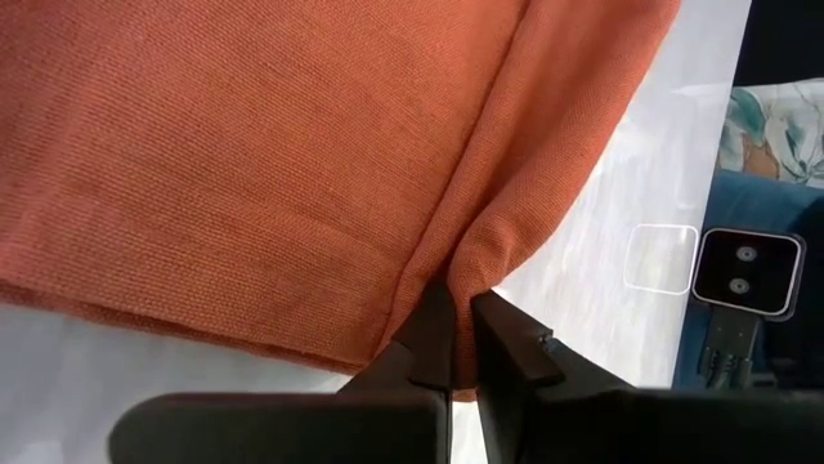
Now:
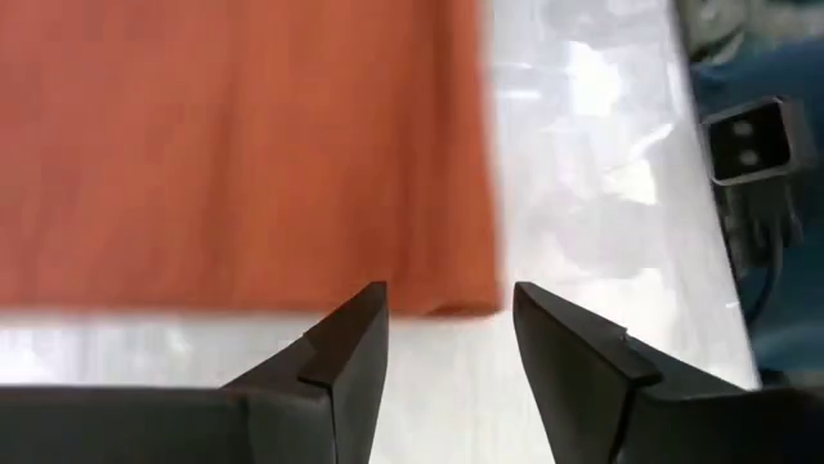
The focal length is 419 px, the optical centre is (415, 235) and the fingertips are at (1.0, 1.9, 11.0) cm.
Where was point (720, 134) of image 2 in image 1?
[719, 250]
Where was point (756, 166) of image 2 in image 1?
[742, 299]
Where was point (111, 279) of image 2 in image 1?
out of view
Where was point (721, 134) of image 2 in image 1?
[721, 251]
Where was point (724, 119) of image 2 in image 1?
[730, 235]
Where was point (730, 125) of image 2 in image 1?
[735, 245]
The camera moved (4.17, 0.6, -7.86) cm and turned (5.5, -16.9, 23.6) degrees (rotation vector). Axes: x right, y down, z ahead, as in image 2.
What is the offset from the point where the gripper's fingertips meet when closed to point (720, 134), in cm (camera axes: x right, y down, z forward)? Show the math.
In image 1: (719, 250)
Lens distortion: small
Corrected for the turn = (719, 250) rotated by (-5.5, 16.9, -23.6) degrees = (941, 107)
Parallax in x = 941 − 720 = 221 px
Pixels from centre = 941 − 415 = 526 px
Depth = (focal length × move right − pixels from centre × move ahead) / parallax = (419 × 4.17 − 526 × (-7.86)) / 221 = (1747.23 − (-4134.36)) / 221 = 5881.59 / 221 = 26.6 cm
Right of the camera ≈ 19.7 cm
Down from the camera ≈ -6.5 cm
From the fingertips = (right, down, depth) − fingertips = (19.7, -6.5, 26.6) − (1.0, 1.9, 11.0) = (18.7, -8.4, 15.6) cm
Between the fingers? no
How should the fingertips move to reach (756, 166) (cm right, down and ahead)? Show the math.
In image 1: (742, 299)
Lens distortion: small
Corrected for the turn = (742, 299) rotated by (-5.5, 16.9, -23.6) degrees = (1017, 150)
Parallax in x = 1017 − 756 = 261 px
Pixels from centre = 1017 − 415 = 602 px
Depth = (focal length × move right − pixels from centre × move ahead) / parallax = (419 × 4.17 − 602 × (-7.86)) / 261 = (1747.23 − (-4731.72)) / 261 = 6478.95 / 261 = 24.8 cm
Right of the camera ≈ 20.5 cm
Down from the camera ≈ -4.1 cm
From the fingertips = (right, down, depth) − fingertips = (20.5, -4.1, 24.8) − (1.0, 1.9, 11.0) = (19.5, -6.0, 13.8) cm
Between the fingers? no
